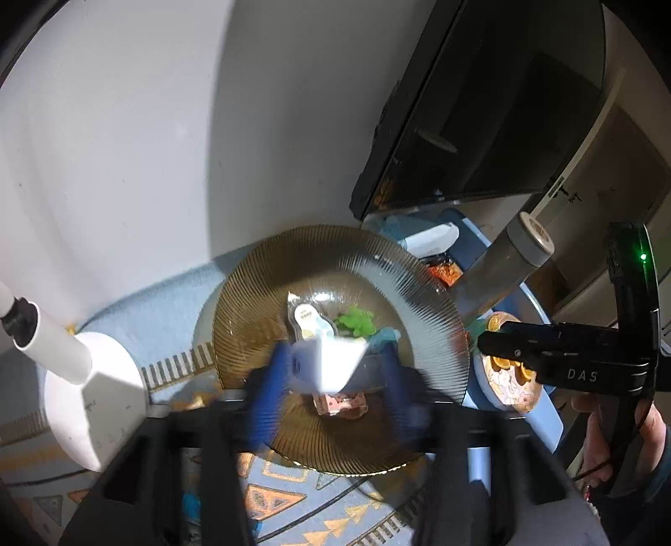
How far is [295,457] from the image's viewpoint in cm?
16.7

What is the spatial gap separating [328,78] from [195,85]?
0.114 metres

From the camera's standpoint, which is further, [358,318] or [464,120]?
[358,318]

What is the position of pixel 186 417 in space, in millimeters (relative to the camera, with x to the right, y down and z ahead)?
(-47, 44, 65)

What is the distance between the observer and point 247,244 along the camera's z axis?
304 millimetres

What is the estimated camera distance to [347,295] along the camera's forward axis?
1.122 ft

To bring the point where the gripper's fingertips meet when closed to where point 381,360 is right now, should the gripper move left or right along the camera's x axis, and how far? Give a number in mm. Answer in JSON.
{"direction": "right", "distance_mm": 21}

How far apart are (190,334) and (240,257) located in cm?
11.7

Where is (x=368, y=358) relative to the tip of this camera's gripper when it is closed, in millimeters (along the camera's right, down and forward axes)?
(16, 1, -20)

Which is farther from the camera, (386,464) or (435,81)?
(386,464)

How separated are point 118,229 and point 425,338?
37.0 centimetres

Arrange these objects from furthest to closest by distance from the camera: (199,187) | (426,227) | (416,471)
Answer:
(426,227) → (416,471) → (199,187)

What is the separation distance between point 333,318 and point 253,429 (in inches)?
9.72

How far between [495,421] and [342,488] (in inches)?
8.94

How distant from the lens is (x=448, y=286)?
1.319 ft

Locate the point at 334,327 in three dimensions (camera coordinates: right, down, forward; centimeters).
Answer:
(0.2, 5.5, 29.7)

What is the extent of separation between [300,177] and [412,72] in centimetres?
17.5

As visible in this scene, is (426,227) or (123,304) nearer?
(123,304)

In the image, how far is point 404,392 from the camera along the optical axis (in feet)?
0.261

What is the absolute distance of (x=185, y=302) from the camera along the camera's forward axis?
0.273 metres

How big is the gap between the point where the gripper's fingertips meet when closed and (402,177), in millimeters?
130

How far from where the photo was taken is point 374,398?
0.836 ft

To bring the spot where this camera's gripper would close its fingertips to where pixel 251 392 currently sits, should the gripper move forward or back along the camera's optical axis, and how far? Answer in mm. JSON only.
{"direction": "back", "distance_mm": 50}

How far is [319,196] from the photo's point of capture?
1.012ft

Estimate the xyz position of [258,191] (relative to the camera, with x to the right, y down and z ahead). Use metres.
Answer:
(-0.076, -0.091, 0.249)

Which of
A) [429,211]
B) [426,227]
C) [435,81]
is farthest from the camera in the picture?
[429,211]

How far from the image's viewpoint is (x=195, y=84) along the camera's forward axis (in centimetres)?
12.4
